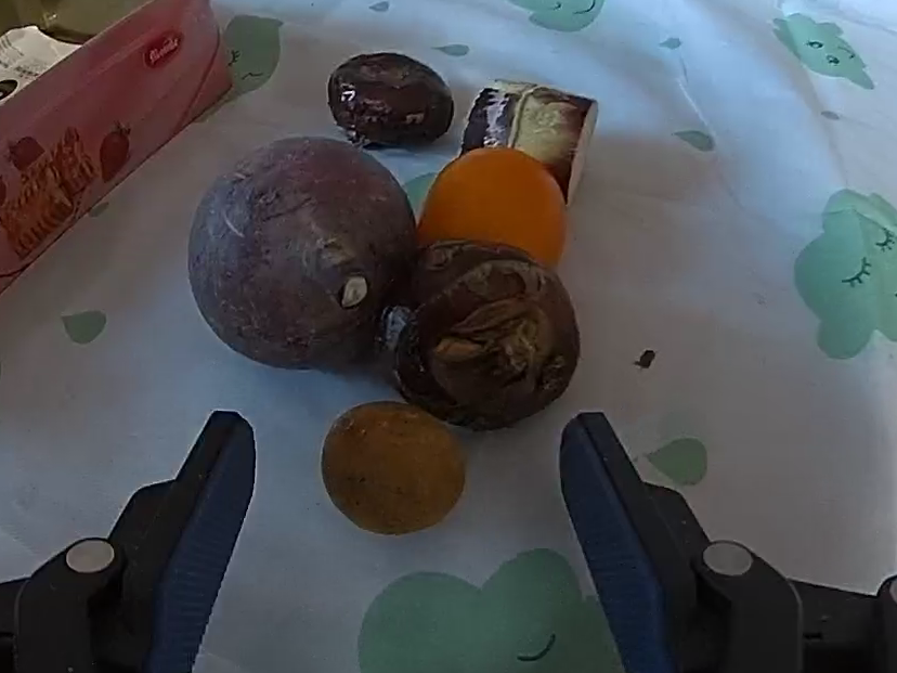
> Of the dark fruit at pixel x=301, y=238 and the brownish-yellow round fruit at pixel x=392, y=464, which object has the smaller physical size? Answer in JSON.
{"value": "brownish-yellow round fruit"}
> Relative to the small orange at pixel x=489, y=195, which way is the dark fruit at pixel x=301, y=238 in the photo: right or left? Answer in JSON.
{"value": "left"}
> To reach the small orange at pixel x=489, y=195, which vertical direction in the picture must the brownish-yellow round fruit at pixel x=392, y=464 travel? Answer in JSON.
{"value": "up"}
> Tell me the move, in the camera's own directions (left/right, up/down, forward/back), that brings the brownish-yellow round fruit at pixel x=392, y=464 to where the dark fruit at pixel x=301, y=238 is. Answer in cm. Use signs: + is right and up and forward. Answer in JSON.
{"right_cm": -2, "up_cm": 4, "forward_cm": 1}
